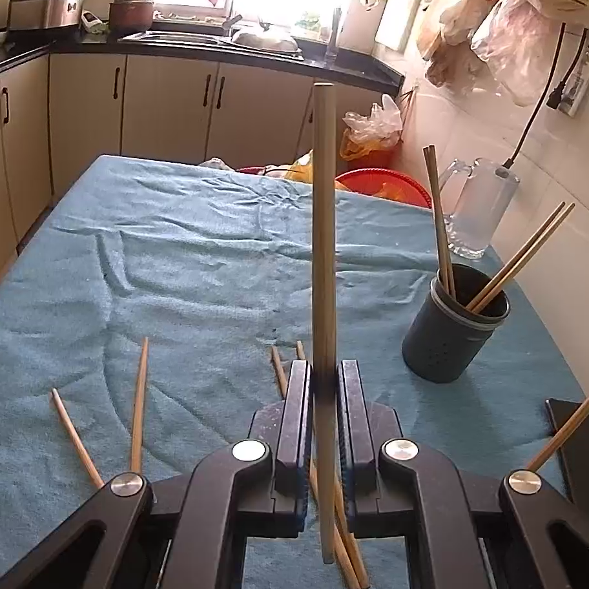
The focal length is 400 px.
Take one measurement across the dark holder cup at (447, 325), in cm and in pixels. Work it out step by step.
True size ≈ 12.5 cm
Edge pixels: (412, 370), (487, 275)
Size in the image = sqrt((487 - 412)^2 + (370 - 275)^2) = 121 px
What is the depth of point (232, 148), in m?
1.52
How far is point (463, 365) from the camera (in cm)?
38.3
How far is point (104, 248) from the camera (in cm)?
41.0
